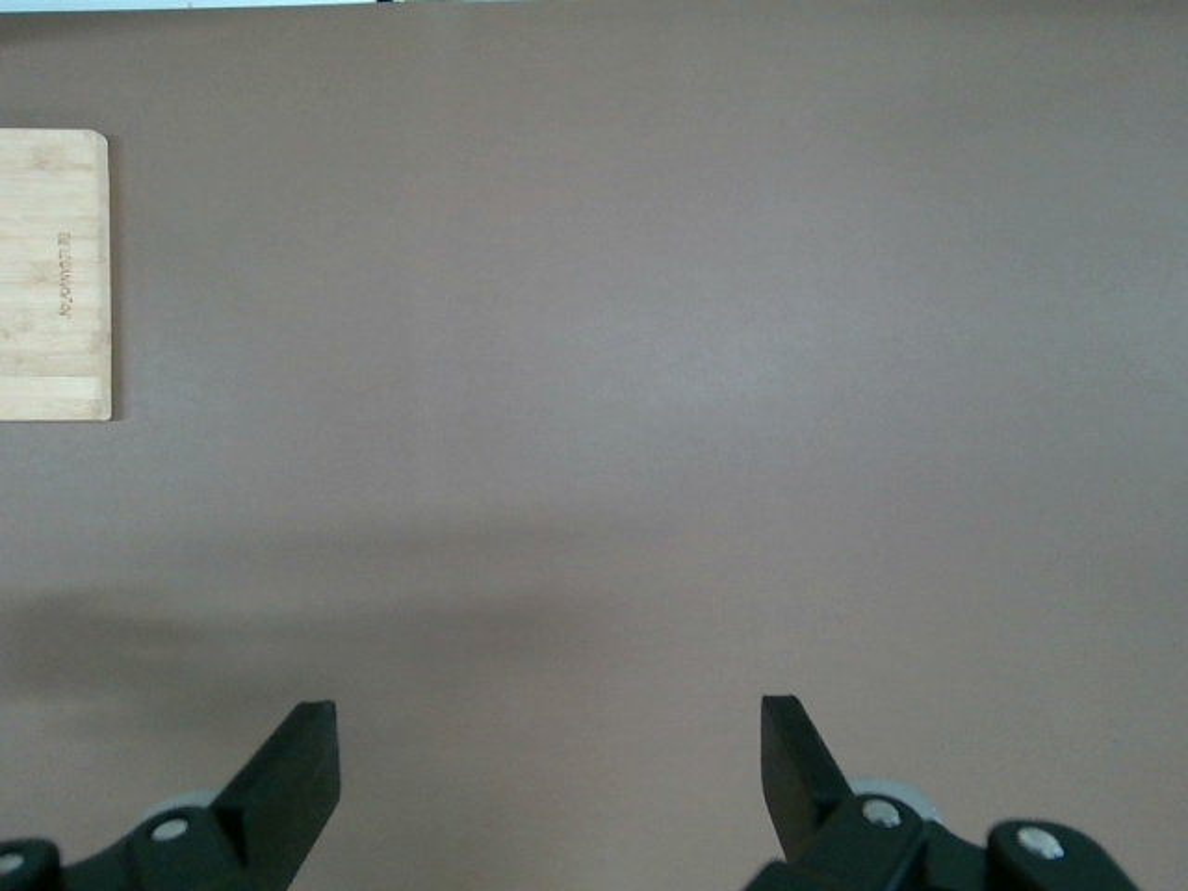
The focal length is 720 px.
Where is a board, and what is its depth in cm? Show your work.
Position in the image: (56, 251)
Opposite edges: (55, 130), (55, 420)
Apparent size = 420 - 130 = 290 px
Actual size ≈ 24.0 cm
Distance from the camera = focal length * actual size / apparent size = 720 * 24.0 / 290 = 59.6 cm
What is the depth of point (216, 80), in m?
0.599
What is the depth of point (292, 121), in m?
0.600
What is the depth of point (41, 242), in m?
0.592
